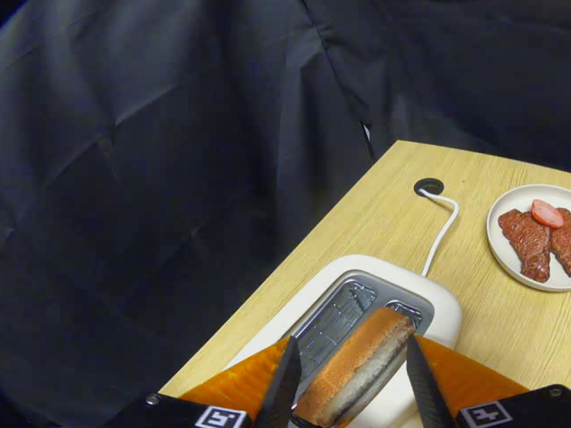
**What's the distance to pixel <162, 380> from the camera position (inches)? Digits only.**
27.5

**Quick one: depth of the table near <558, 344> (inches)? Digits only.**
7.2

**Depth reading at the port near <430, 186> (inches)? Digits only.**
18.5

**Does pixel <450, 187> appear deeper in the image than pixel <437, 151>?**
No

